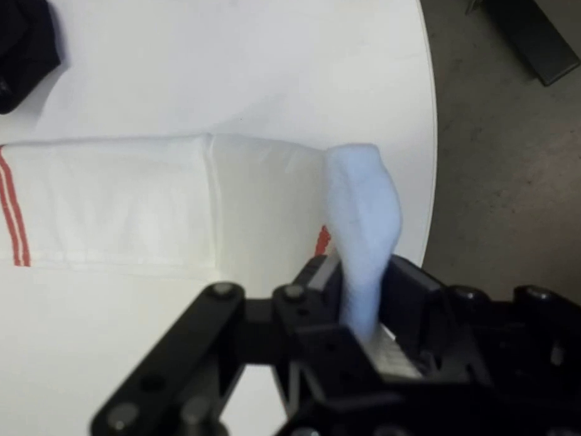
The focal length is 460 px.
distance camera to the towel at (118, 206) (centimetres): 46.4
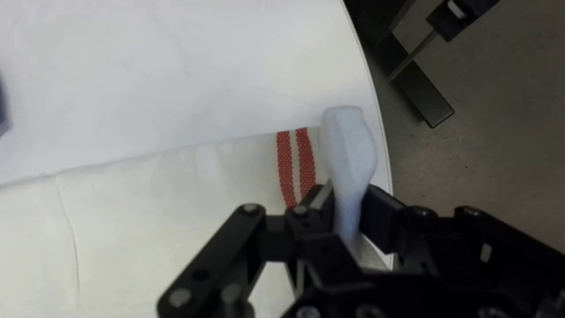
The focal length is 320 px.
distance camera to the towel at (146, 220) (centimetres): 28.8
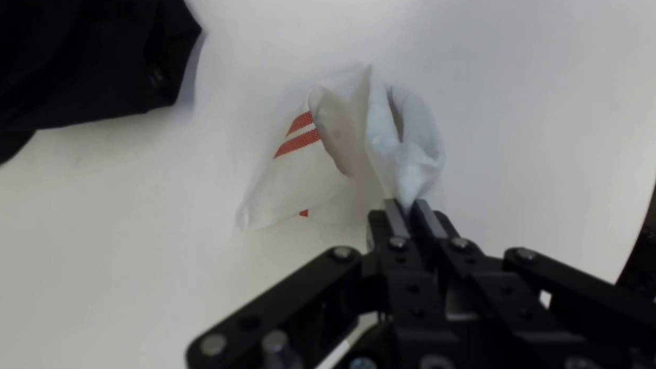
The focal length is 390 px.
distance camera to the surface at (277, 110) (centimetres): 36.4
